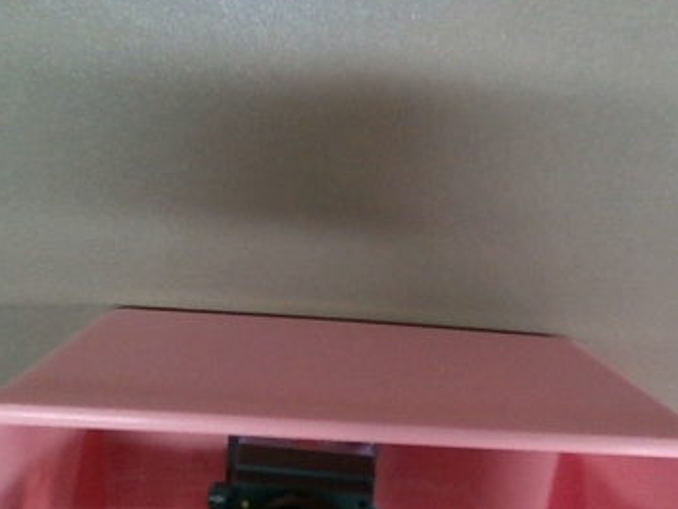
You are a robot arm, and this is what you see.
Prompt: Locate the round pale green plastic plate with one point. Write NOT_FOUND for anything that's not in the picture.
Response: NOT_FOUND

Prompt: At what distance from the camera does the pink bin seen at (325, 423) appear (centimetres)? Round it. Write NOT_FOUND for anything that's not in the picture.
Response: 12 cm

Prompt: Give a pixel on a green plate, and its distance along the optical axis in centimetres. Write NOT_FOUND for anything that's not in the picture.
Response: NOT_FOUND

